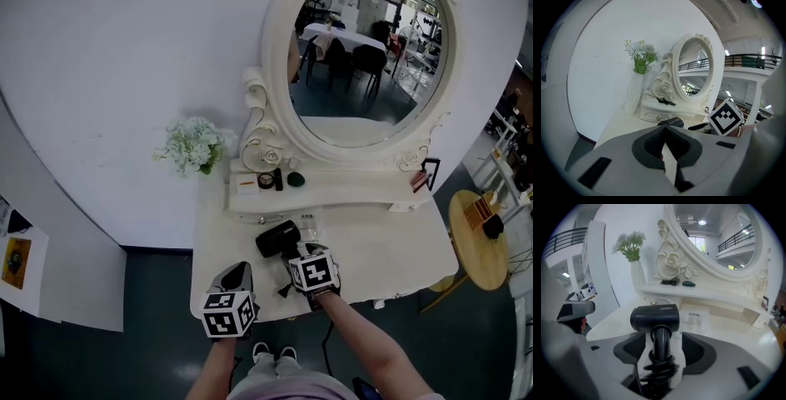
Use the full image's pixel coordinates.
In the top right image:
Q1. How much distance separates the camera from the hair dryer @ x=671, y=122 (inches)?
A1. 8.7 inches

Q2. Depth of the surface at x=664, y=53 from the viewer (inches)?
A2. 13.5 inches

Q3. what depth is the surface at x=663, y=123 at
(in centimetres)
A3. 20.9 centimetres

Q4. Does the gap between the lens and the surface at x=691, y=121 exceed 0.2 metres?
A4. Yes

